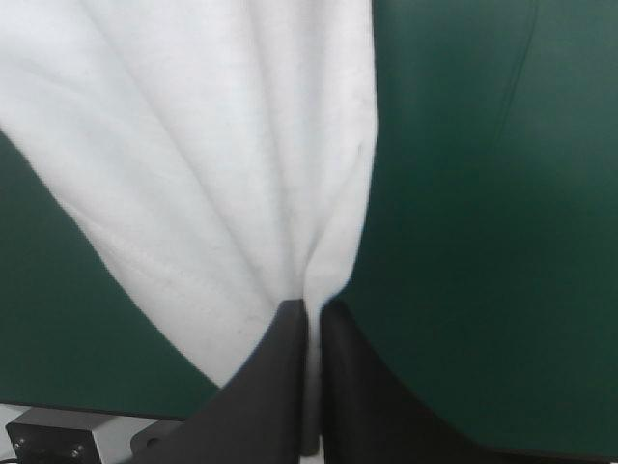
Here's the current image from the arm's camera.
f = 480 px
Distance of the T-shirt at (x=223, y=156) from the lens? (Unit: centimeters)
14.9 centimeters
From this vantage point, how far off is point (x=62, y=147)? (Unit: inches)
6.5 inches
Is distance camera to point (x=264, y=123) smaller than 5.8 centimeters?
No
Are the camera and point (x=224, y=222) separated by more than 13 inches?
No
